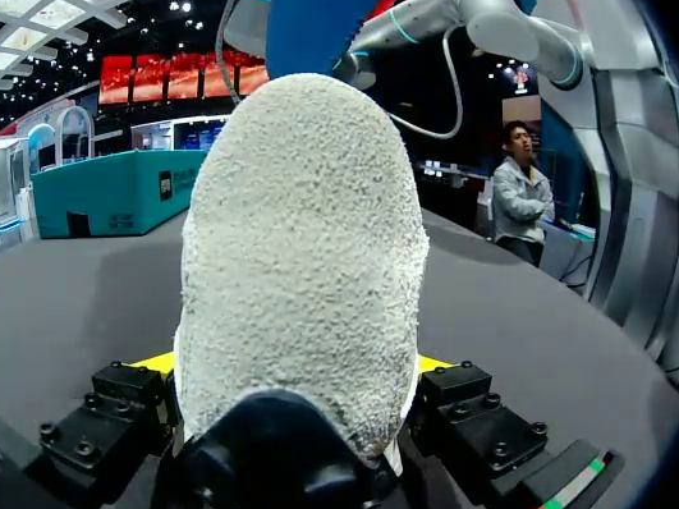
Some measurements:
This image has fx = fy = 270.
Depth of the surface at (398, 220) from the viewer?
Answer:
About 7.1 cm.
What's the camera-distance offset of the surface at (148, 203) beyond the surface at (315, 294)?
Answer:
Depth difference is 30.3 cm.
Estimate the true distance between the surface at (432, 305) and the surface at (444, 285).
Answer:
roughly 4.8 cm
